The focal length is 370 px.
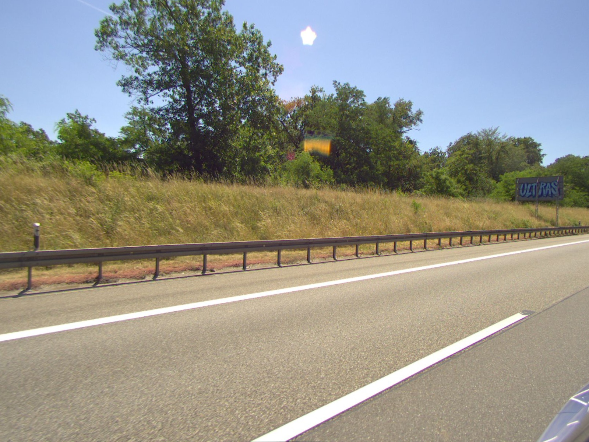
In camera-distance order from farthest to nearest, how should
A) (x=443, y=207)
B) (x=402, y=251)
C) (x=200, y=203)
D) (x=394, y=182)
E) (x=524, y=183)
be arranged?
1. (x=394, y=182)
2. (x=524, y=183)
3. (x=443, y=207)
4. (x=402, y=251)
5. (x=200, y=203)

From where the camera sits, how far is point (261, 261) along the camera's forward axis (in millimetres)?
11652

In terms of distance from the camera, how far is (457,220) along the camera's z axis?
2580 centimetres

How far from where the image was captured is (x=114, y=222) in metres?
11.1

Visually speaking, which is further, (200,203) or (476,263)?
(200,203)

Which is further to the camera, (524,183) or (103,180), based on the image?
(524,183)

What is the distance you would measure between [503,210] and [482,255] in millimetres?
23068

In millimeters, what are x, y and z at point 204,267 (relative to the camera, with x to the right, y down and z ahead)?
(-2506, 1258, 10159)

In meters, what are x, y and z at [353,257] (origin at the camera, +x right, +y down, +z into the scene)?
(2.20, 1.32, 13.77)

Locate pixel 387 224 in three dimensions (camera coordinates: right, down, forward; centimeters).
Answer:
(496, 16, 1955)

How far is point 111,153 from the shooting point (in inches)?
871

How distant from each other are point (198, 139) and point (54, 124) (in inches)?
350

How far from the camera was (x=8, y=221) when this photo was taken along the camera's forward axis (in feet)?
32.2

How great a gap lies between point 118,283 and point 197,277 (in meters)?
1.78

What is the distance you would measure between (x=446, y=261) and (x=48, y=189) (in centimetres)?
1326

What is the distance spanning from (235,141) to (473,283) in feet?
80.8

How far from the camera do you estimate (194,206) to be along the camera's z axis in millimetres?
14245

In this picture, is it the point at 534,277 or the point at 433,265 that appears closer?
the point at 534,277

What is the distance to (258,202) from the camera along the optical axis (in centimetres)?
1661

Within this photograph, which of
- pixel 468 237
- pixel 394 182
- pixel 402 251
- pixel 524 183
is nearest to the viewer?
pixel 402 251

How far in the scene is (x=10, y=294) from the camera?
23.0 ft

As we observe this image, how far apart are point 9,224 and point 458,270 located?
12.3 meters

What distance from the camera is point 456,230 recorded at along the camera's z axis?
1979 centimetres
